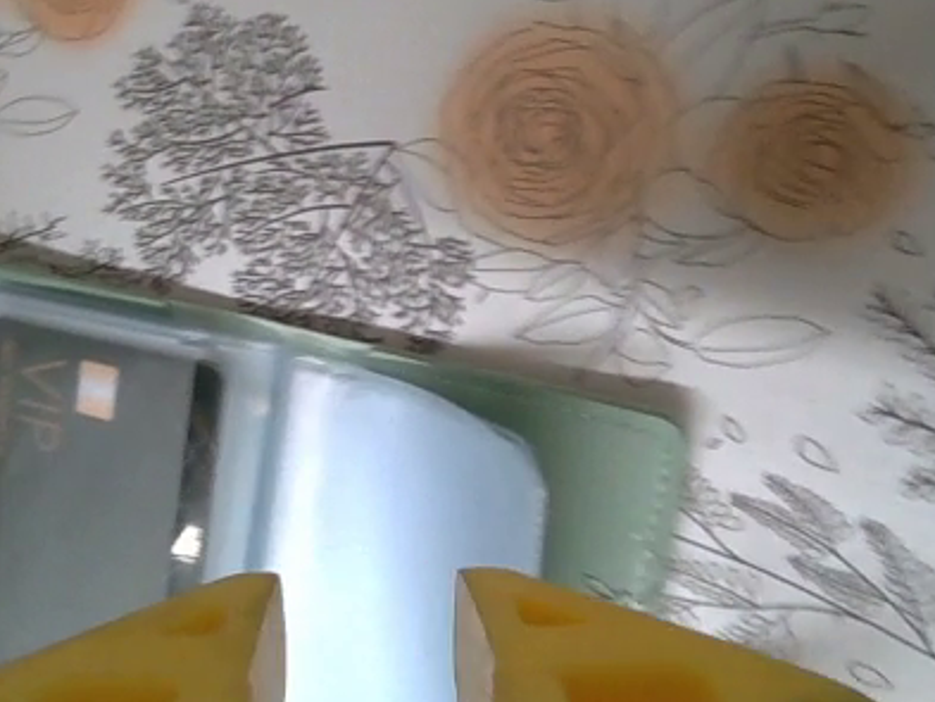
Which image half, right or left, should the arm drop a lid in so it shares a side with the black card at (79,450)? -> left
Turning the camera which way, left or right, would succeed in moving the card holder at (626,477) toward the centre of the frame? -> right
